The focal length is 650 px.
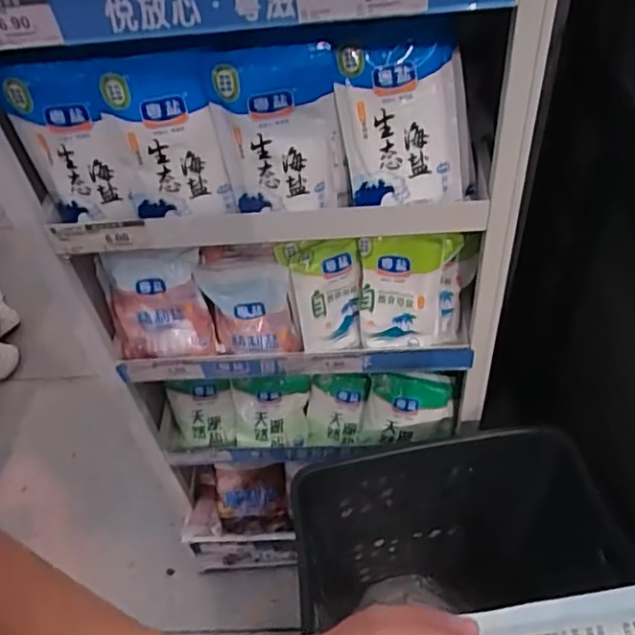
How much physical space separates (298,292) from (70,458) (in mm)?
880

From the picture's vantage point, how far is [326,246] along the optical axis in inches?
29.76

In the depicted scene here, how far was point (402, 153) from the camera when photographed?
2.091ft

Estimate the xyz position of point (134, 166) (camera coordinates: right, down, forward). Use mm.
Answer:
(-181, -149, 640)

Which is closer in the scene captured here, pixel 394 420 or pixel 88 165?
pixel 88 165

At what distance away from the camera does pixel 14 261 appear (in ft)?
6.196

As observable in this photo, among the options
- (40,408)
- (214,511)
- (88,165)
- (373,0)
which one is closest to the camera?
(373,0)

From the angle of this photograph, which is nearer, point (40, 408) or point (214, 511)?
point (214, 511)

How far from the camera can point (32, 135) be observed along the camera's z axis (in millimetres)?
614

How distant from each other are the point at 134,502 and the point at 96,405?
260 mm

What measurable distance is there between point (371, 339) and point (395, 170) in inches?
9.75

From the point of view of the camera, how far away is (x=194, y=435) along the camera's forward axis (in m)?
1.036

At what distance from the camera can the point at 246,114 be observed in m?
0.587

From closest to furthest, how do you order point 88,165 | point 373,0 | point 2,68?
point 373,0, point 2,68, point 88,165

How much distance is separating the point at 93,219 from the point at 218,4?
284 mm

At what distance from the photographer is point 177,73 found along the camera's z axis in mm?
575

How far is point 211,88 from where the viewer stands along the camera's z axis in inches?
22.90

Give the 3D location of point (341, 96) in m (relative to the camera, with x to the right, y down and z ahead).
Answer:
(0.022, -0.206, 0.601)

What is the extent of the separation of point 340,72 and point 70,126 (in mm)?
255

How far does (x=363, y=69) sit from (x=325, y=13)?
12.0cm

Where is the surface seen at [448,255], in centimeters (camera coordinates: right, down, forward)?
(15.4, -7.3, 75.7)

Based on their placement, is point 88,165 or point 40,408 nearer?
point 88,165

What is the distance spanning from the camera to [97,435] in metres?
1.423
